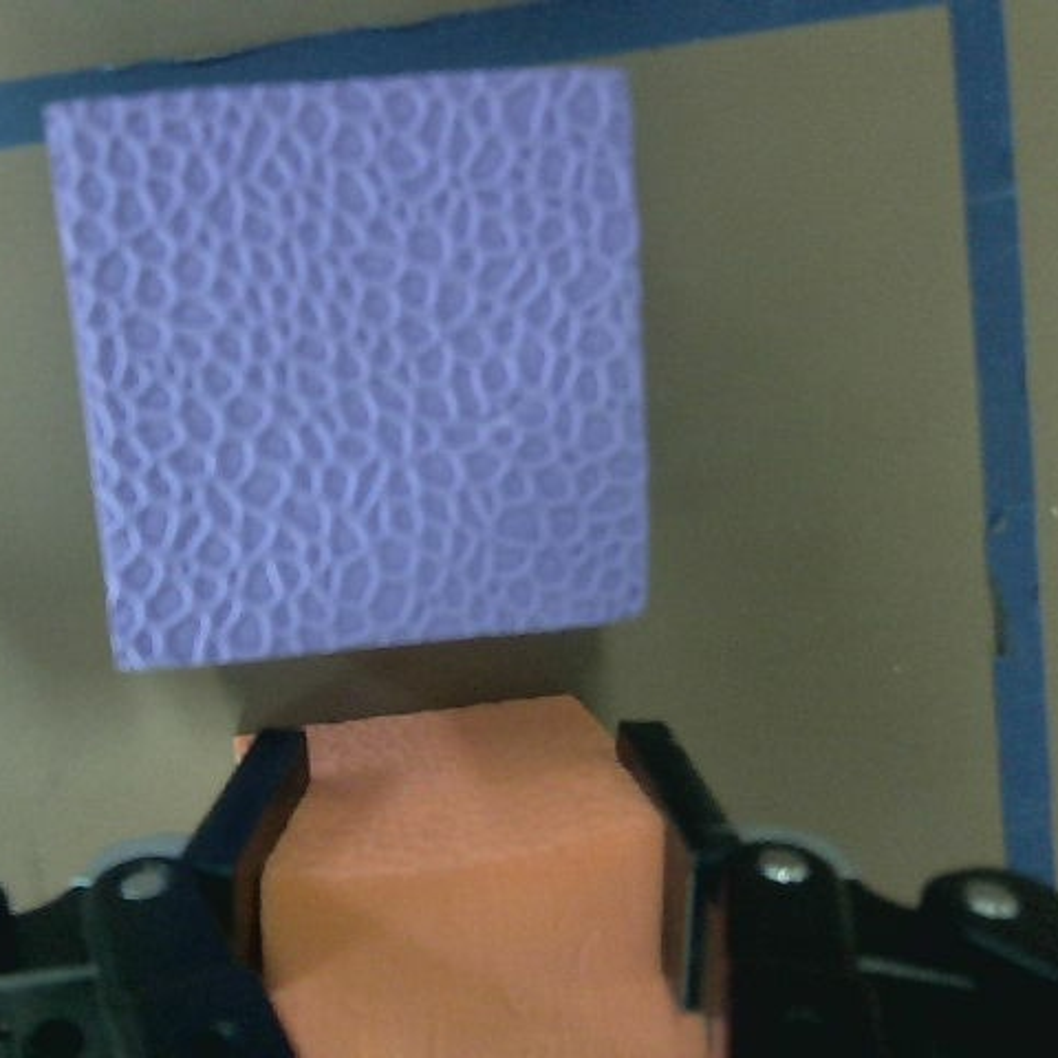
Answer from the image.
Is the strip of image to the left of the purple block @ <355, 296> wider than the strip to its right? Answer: No
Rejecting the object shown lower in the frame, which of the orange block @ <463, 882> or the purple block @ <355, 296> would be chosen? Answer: The purple block
